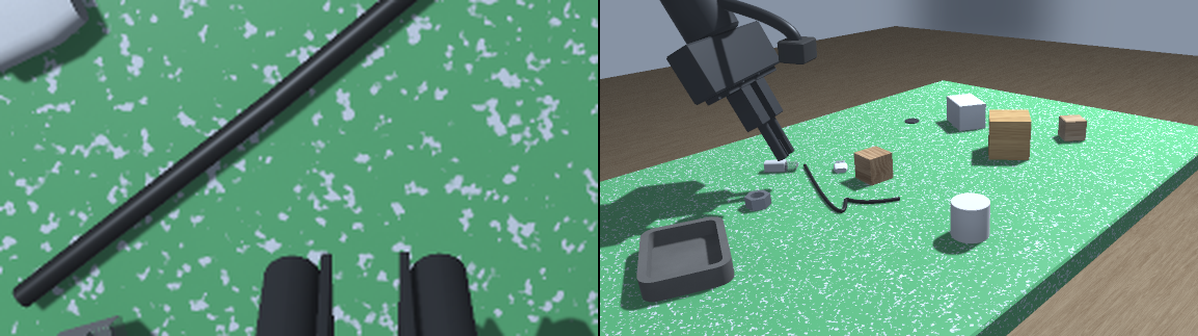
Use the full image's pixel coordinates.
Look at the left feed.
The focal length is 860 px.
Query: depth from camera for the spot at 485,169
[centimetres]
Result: 15.5 cm
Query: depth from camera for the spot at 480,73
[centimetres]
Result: 15.3 cm
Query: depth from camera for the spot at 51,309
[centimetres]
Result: 16.8 cm
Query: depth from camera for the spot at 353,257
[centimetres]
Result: 16.0 cm
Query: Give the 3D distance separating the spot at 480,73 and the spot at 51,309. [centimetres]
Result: 9.1 cm
